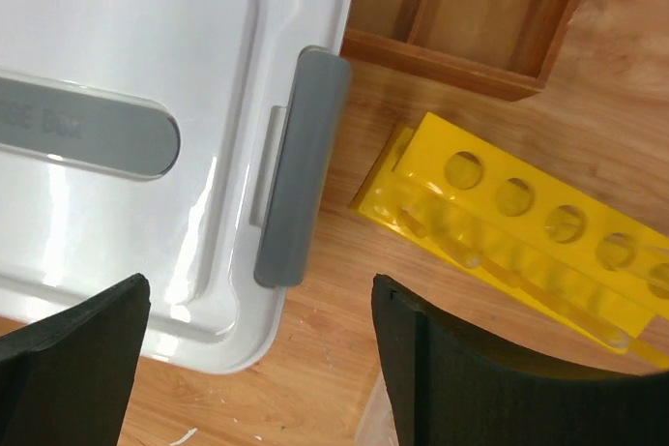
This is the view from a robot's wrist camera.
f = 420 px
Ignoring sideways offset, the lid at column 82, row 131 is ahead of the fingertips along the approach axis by 3.1 in.
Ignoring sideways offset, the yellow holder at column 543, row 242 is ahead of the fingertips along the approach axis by 2.6 in.
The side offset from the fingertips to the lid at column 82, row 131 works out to 3.4 in left.
